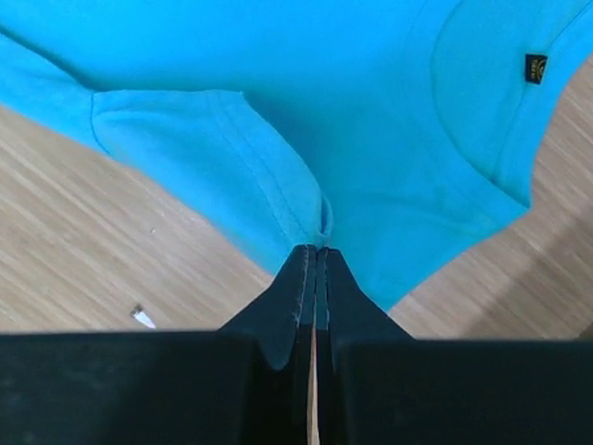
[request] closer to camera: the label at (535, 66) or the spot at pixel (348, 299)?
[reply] spot at pixel (348, 299)
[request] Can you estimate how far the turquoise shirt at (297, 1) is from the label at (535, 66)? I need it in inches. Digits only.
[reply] 5.6
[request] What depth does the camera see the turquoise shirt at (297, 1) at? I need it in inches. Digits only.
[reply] 11.3
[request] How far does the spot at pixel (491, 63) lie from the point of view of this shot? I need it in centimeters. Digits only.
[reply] 28.7
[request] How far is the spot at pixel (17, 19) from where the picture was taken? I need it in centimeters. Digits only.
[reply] 29.9
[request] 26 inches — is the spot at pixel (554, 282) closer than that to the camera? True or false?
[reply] true
